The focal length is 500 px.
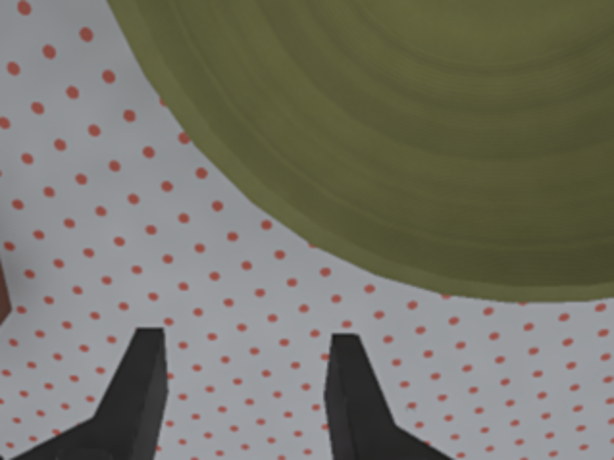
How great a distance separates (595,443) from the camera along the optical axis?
0.154 meters

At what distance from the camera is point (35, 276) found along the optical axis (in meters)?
0.117

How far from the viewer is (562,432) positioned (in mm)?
152

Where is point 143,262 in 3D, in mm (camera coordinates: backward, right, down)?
(-117, -40, 8)

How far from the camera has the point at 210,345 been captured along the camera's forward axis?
130mm

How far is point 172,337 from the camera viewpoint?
0.421 feet

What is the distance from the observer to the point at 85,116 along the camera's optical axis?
10.0 cm

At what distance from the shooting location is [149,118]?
0.331 ft

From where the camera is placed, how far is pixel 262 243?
0.117 meters

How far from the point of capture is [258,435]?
14.7 cm
